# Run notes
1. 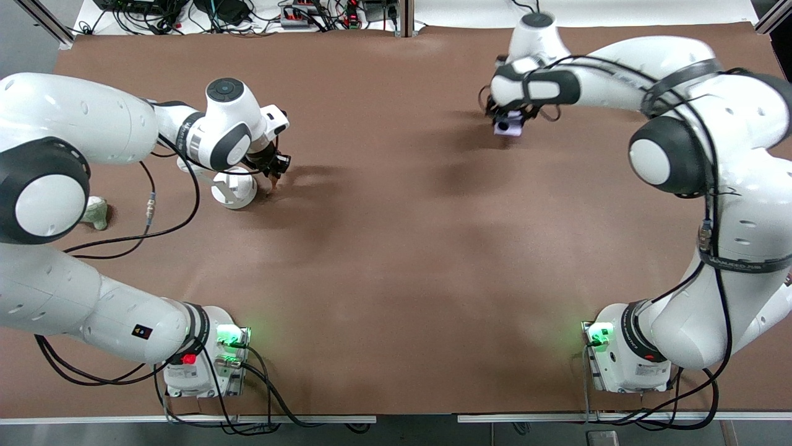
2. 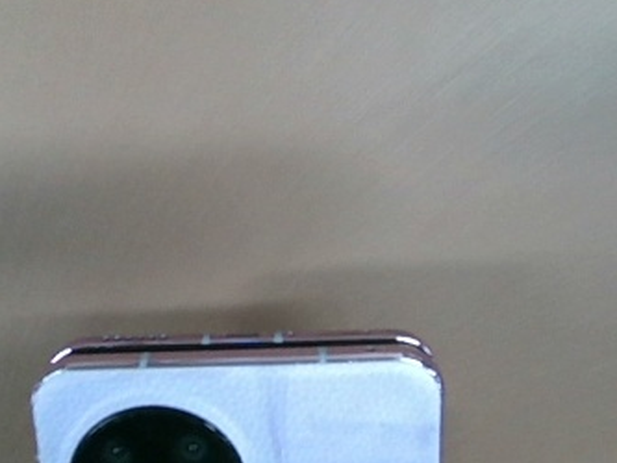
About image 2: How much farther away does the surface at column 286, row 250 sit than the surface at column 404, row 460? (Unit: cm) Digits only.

7.0

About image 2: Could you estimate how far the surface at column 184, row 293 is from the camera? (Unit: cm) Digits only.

20.3

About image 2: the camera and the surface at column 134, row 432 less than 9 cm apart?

no

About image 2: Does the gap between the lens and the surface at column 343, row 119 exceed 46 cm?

no

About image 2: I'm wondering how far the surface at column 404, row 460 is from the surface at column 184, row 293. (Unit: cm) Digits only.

9.2

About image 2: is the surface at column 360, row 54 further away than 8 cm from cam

yes

